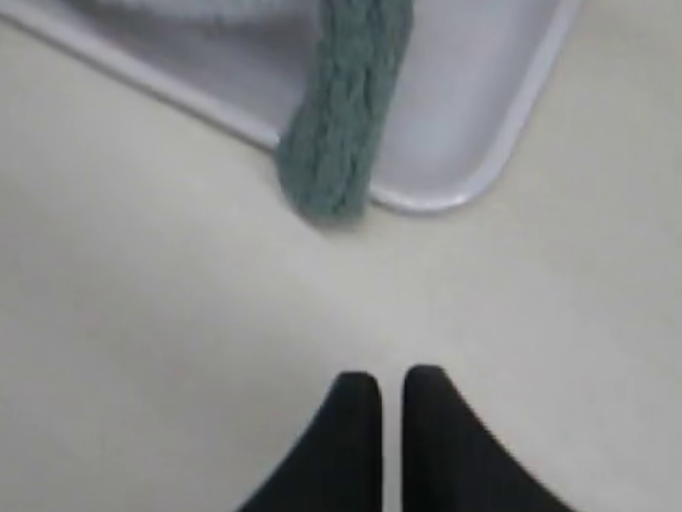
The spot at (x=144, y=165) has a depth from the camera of 0.285 meters.
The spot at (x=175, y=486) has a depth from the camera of 0.278 meters.
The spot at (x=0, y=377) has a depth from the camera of 0.280 meters.
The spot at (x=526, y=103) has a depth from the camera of 0.285 meters.
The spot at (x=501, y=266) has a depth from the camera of 0.284 meters.
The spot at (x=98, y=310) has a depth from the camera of 0.282 meters.
